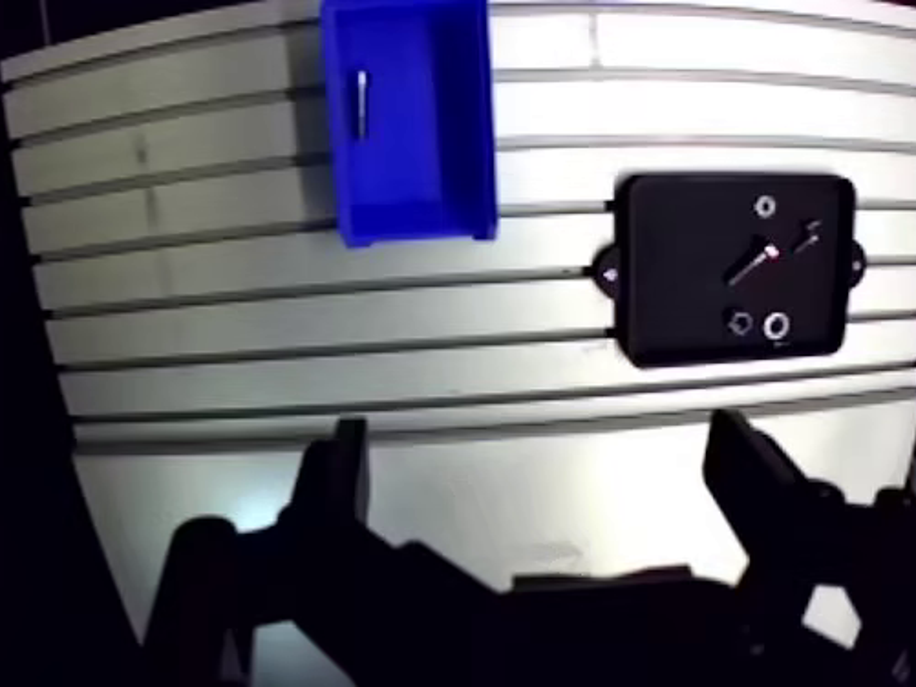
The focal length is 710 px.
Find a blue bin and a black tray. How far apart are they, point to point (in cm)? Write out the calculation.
Blue bin: at (415, 216), depth ≈ 48.9 cm
Black tray: at (664, 234), depth ≈ 50.4 cm
Offset across the image ≈ 18.8 cm
Depth offset = 50.4 − 48.9 = 1.5 cm
Distance = √(offset across the image² + depth offset²) = √(18.8² + 1.5²) = 18.9 cm
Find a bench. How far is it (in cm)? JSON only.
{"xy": [287, 311], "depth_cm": 53.9}
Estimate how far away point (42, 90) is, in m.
0.480
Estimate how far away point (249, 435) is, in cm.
57.8
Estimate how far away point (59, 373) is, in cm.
56.3
